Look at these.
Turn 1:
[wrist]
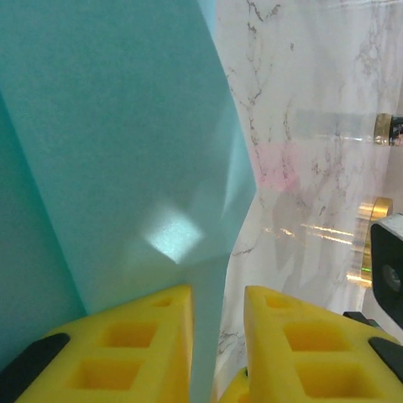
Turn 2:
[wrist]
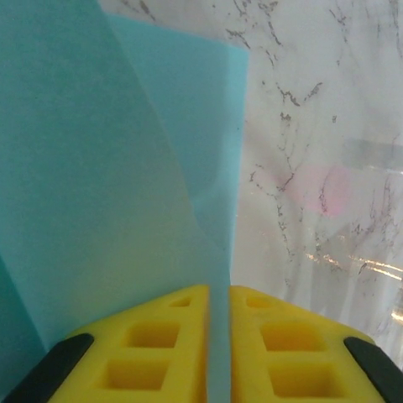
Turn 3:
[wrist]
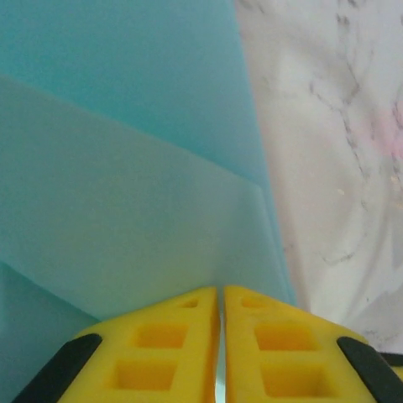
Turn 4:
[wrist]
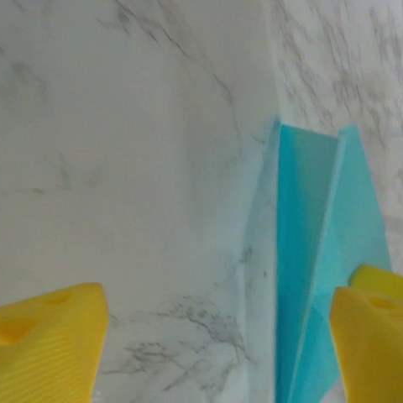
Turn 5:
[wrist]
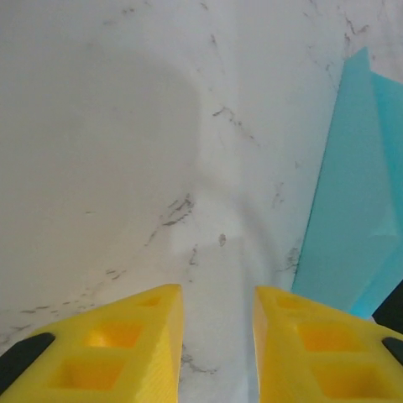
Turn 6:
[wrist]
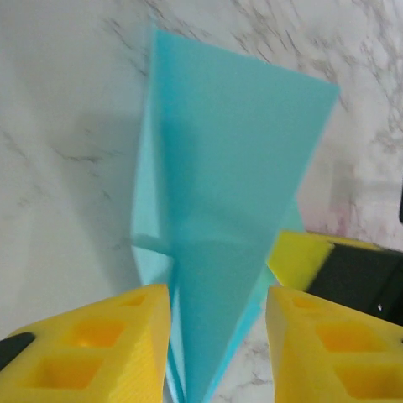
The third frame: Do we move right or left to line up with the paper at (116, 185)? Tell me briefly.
Left, that's it.

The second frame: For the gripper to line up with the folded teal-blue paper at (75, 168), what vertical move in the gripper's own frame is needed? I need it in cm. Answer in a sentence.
I'd say 4.8 centimetres up.

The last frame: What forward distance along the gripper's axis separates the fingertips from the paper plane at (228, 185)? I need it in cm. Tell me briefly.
Around 5.8 centimetres to go.

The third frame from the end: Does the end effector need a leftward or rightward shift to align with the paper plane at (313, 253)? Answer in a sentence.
It's right for the paper plane at (313, 253).

